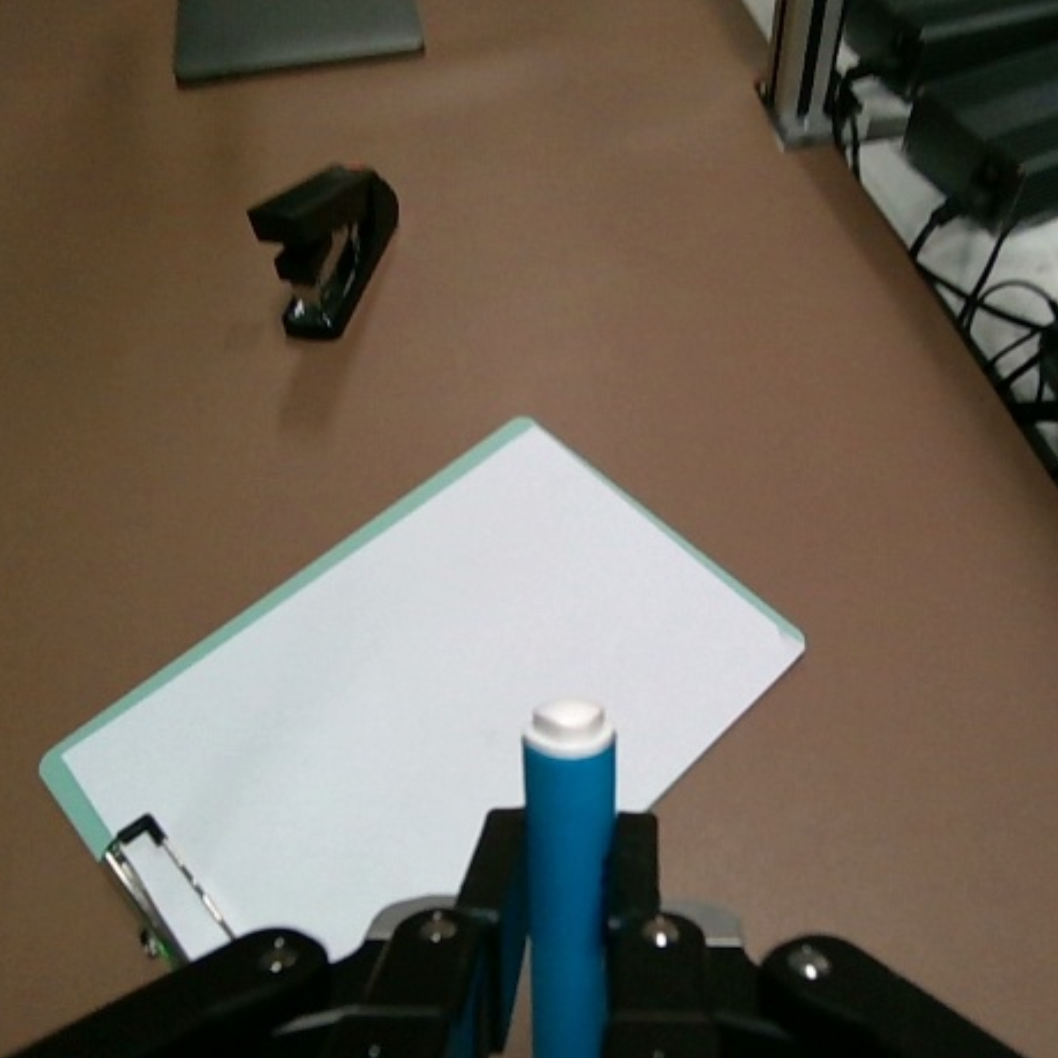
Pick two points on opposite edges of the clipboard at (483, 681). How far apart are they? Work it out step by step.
Physical size ≈ 30.6 cm
Edge pixels: (146, 922), (683, 540)
Size in the image = √((683 - 146)² + (922 - 540)²) = 659 px
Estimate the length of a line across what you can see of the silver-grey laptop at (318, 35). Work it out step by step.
Physical size ≈ 21.5 cm
Edge pixels: (176, 35), (420, 35)
Size in the image = 420 - 176 = 244 px
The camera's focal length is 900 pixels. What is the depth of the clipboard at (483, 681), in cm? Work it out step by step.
Distance from the camera = focal length × physical size / size in the image = 900 × 30.6 / 659 = 41.8 cm
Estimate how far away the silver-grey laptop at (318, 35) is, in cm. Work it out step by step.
Distance from the camera = focal length × physical size / size in the image = 900 × 21.5 / 244 = 79.3 cm
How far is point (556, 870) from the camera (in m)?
0.145
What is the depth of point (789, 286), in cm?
60.9
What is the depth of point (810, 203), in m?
0.663
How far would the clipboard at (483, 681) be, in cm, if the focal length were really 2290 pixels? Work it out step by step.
Distance from the camera = focal length × physical size / size in the image = 2290 × 30.6 / 659 = 106.3 cm
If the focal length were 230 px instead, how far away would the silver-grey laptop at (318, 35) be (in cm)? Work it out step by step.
Distance from the camera = focal length × physical size / size in the image = 230 × 21.5 / 244 = 20.3 cm
